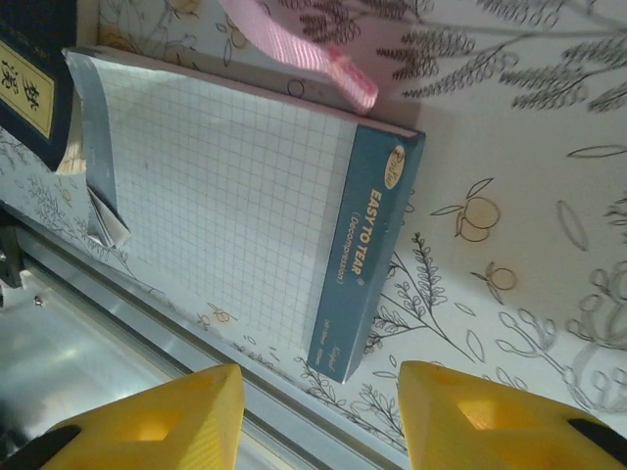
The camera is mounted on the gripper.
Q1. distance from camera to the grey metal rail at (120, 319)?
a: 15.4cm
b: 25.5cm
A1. b: 25.5cm

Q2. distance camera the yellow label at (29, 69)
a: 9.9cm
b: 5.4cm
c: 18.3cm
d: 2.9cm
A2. c: 18.3cm

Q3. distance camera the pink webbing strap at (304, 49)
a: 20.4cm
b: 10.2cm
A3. b: 10.2cm

